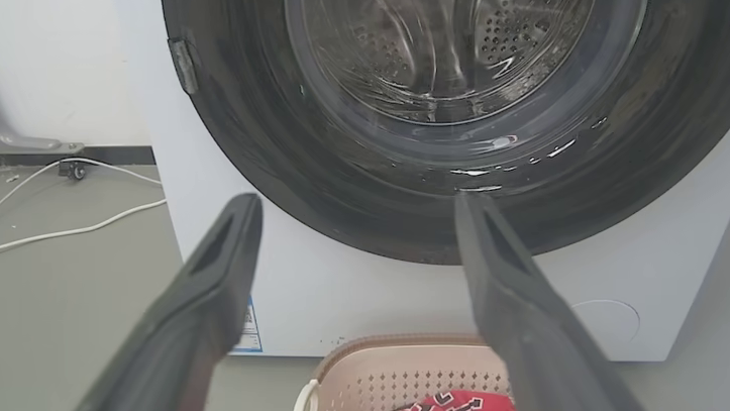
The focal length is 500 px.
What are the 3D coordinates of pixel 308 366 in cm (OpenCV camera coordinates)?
(-8.0, 22.6, 71.0)

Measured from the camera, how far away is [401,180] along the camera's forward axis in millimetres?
495

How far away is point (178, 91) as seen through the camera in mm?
465

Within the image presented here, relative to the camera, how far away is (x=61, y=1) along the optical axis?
1010 millimetres

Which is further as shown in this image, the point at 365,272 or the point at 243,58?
the point at 365,272

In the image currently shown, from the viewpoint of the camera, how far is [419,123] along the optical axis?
52.1 cm

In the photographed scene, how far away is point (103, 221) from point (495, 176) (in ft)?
2.87

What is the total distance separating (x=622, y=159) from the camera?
0.45 metres

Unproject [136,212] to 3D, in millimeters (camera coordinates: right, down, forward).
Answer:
(-492, 15, 1064)

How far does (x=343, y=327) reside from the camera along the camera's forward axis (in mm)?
646

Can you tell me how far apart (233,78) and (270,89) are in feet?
0.11

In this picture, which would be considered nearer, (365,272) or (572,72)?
(572,72)

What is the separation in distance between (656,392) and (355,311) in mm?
413

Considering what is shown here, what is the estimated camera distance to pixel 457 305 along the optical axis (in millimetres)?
613

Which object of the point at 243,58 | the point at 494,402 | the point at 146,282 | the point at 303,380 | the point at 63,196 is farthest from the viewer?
the point at 63,196

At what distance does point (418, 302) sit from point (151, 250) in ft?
1.91

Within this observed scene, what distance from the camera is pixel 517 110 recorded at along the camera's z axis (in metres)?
0.51

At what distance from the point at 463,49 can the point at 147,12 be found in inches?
11.58

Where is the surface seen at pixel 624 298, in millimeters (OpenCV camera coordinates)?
(312, 112, 596)

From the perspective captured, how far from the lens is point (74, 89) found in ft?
3.69

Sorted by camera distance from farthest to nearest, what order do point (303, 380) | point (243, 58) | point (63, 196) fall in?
point (63, 196) > point (303, 380) > point (243, 58)

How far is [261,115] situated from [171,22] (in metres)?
0.11
